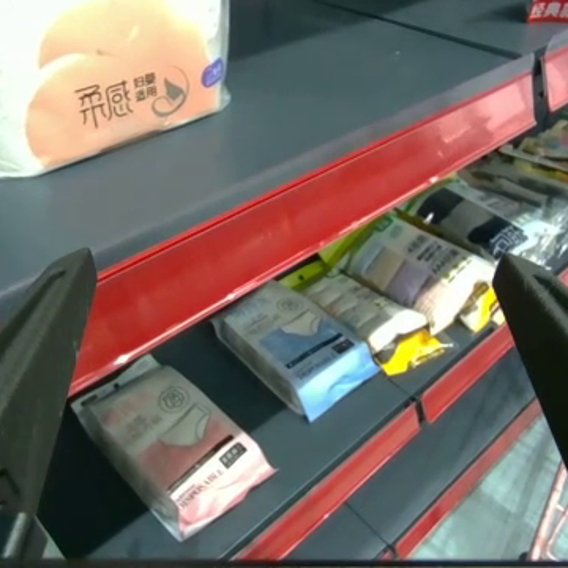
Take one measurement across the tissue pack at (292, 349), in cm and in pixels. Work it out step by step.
Actual span ≈ 12.7 cm
Endpoints: (263, 379), (327, 314)
Span in pixels = √((327 - 263)² + (379 - 314)²) = 91 px
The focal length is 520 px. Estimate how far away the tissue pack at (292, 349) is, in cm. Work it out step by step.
Depth = focal length · actual span / span in pixels = 520 · 12.7 / 91 = 72.6 cm
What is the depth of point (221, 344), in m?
0.728
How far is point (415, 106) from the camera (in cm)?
31.4
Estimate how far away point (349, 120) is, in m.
0.301
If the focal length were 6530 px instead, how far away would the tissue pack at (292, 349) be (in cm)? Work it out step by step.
Depth = focal length · actual span / span in pixels = 6530 · 12.7 / 91 = 911.3 cm
